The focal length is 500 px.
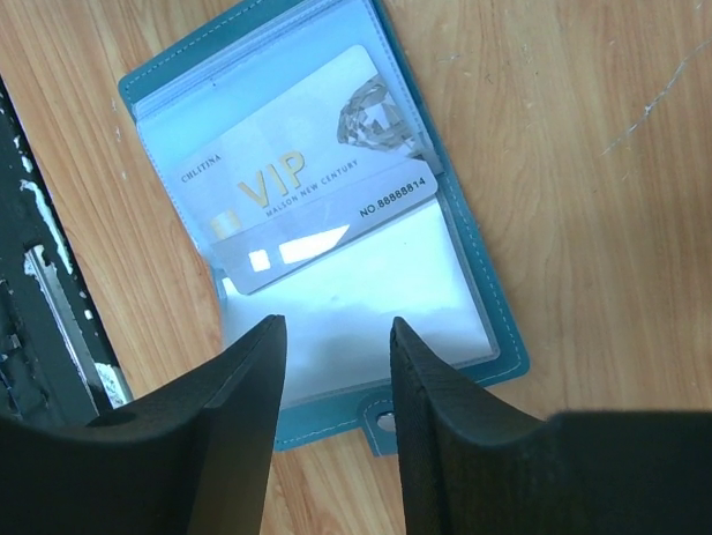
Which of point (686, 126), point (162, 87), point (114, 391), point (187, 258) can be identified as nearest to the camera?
point (686, 126)

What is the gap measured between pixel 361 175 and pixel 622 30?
93mm

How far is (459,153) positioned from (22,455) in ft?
0.521

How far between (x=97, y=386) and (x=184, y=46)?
162 millimetres

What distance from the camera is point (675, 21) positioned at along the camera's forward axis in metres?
0.150

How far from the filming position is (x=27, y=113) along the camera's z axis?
0.205 m

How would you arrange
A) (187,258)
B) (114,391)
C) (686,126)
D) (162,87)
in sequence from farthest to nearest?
(114,391) > (187,258) > (162,87) > (686,126)

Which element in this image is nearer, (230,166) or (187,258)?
(230,166)

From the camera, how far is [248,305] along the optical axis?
0.191 meters

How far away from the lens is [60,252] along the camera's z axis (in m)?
0.221

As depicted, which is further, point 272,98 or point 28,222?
point 28,222

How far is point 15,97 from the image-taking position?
0.204m

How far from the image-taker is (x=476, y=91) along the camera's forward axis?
0.549ft

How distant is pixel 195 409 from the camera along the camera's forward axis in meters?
0.080

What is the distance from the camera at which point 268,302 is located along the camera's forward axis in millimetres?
190

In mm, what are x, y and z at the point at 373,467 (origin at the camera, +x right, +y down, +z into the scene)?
(8, 87, 216)

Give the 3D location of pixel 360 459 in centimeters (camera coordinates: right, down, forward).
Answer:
(0.2, 8.3, 21.7)

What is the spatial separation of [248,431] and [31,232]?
0.180 metres

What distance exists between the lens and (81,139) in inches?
8.00

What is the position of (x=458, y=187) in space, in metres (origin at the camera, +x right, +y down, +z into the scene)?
(0.035, -0.027, 0.171)

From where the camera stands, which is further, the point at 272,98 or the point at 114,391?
the point at 114,391

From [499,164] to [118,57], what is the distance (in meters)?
0.150

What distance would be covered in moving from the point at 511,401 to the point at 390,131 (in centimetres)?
11.4
